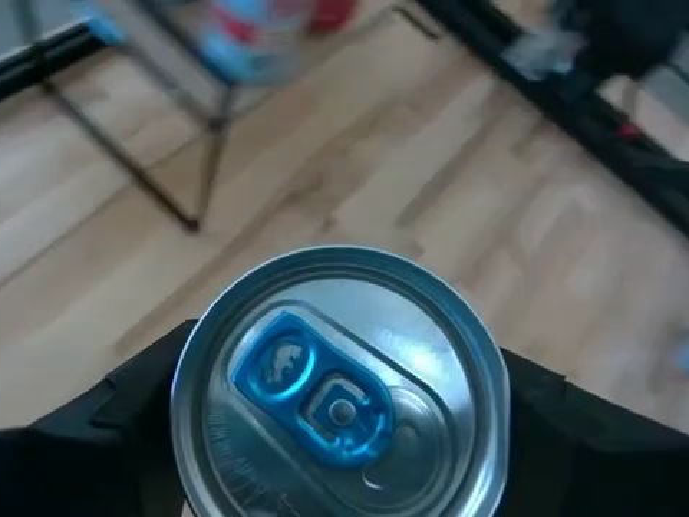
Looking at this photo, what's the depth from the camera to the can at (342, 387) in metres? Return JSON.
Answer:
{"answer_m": 0.079}
